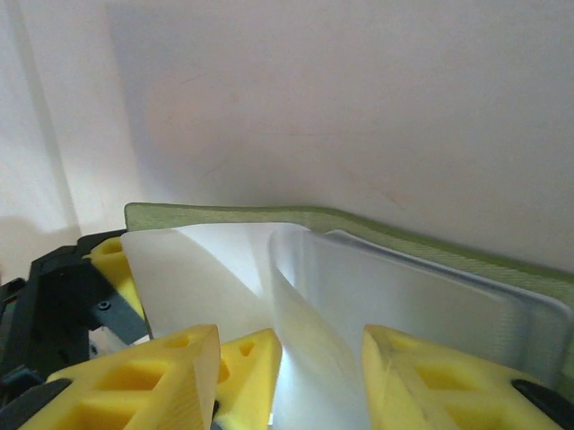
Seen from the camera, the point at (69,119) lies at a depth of 0.43 m.
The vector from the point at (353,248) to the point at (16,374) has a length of 0.12 m.
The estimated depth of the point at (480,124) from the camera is 0.08 m.
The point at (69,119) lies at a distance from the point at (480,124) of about 0.47 m.
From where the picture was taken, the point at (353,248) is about 0.12 m away.
